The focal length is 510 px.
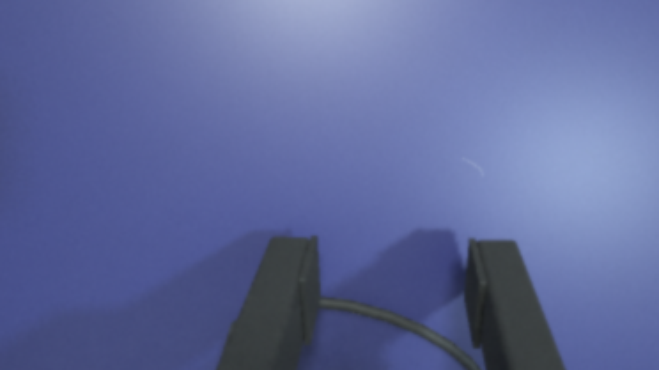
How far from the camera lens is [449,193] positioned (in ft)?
0.464

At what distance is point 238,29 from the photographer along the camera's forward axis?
0.454 ft

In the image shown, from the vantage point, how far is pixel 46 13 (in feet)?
0.452

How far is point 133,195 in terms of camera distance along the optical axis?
5.53 inches

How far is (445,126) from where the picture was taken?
0.460 ft

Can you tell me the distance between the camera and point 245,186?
0.141 metres

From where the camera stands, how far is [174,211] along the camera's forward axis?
141 mm

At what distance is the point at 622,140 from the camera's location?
141mm

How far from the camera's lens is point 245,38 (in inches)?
5.45
